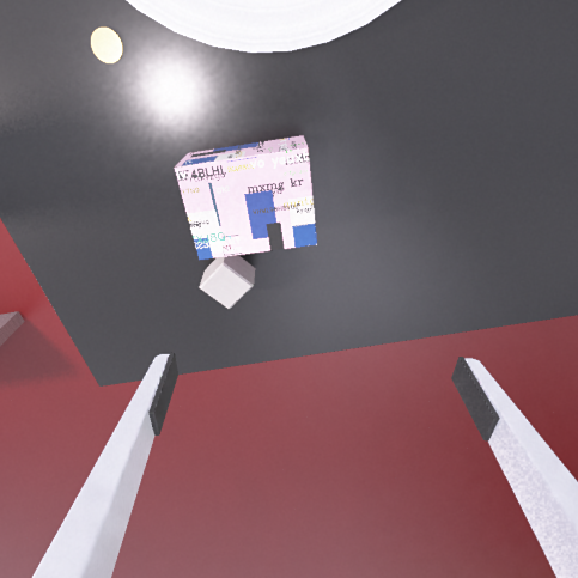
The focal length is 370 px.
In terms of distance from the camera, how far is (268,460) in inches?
71.01

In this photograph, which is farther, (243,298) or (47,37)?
(243,298)

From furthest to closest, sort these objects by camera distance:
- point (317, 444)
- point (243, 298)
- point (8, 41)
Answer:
point (317, 444), point (243, 298), point (8, 41)

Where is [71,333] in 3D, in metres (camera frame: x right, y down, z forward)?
(-0.204, 0.041, 0.340)

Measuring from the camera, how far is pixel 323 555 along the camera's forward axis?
2296 millimetres

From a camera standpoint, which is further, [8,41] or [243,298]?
[243,298]

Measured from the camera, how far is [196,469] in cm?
182.9

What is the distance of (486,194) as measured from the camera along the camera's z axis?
0.935 ft

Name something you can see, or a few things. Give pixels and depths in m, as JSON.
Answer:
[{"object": "box", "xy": [249, 198], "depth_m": 0.234}, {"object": "cube", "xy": [227, 279], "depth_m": 0.281}, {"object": "coin", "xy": [107, 44], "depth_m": 0.221}]

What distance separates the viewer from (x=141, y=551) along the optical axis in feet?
7.298

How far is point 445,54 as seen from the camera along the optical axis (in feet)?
0.770

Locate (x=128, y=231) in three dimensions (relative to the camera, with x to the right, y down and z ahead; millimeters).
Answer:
(-128, -46, 289)

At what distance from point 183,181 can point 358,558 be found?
2.718m

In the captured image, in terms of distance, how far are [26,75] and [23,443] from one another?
6.544 feet

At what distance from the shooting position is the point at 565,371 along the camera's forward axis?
1.554 meters

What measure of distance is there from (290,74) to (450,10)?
0.102 m

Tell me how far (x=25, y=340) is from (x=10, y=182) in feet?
4.590

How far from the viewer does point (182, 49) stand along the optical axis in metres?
0.226
